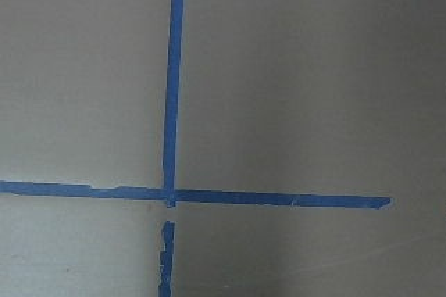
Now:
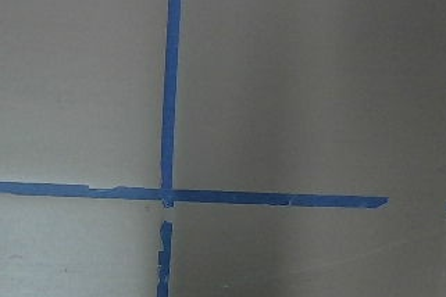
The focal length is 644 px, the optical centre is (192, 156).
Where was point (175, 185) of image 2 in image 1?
[177, 185]
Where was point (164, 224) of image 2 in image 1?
[166, 224]
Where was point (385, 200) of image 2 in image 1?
[388, 200]
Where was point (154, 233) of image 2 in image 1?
[156, 233]
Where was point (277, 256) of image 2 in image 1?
[279, 256]
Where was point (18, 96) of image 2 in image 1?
[20, 96]
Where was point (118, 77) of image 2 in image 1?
[120, 76]
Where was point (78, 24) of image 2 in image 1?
[80, 23]
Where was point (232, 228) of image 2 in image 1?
[234, 228]
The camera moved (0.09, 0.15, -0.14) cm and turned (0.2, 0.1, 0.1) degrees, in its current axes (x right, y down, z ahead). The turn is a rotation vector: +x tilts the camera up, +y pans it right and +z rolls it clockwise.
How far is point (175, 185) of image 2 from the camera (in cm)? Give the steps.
Match in image 1: (177, 185)
Lens distortion: small
Corrected for the turn = (177, 185) rotated by (-0.2, -0.1, -0.1) degrees = (176, 187)
Disparity in y = 187 − 185 = 2 px, too small to triangulate
Estimated depth ≈ 52.7 cm
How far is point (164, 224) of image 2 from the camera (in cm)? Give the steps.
Match in image 1: (166, 224)
Lens distortion: small
Corrected for the turn = (166, 224) rotated by (-0.2, -0.1, -0.1) degrees = (165, 226)
Disparity in y = 226 − 224 = 2 px, too small to triangulate
Estimated depth ≈ 52.8 cm
